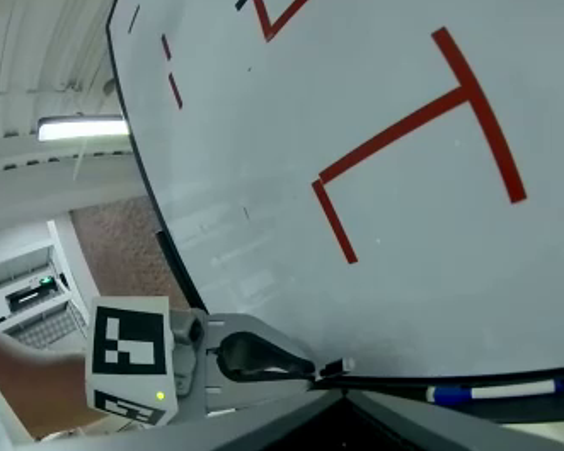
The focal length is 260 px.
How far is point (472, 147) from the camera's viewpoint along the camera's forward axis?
132mm

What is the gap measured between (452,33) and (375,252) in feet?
0.56

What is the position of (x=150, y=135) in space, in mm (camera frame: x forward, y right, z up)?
(449, -234, 160)

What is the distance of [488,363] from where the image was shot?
0.15 meters

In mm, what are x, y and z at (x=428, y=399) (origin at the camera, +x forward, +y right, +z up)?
(173, 125, -156)

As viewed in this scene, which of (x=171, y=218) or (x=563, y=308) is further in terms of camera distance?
(x=171, y=218)

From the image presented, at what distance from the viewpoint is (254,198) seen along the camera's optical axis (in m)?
0.29

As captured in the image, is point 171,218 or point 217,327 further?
point 171,218

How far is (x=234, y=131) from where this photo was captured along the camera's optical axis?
28.9 centimetres

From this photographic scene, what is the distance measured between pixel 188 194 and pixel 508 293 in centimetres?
41.2

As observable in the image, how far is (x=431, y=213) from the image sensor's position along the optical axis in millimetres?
162

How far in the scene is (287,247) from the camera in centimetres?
27.7

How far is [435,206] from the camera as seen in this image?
15.9 cm

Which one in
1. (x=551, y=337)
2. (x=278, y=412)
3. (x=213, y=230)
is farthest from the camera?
(x=213, y=230)

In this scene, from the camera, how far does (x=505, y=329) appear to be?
0.13 m

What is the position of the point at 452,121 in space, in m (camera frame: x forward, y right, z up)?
(0.138, 0.105, 0.071)

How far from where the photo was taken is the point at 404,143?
0.17m

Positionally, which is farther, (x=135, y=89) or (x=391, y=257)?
(x=135, y=89)

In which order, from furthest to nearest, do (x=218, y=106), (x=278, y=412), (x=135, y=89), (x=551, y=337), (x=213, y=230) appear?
(x=135, y=89) → (x=213, y=230) → (x=218, y=106) → (x=551, y=337) → (x=278, y=412)

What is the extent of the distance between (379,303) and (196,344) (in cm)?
16.7

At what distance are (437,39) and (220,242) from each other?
334 mm

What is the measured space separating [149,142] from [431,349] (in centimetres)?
53.2

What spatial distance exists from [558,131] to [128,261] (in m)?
4.57
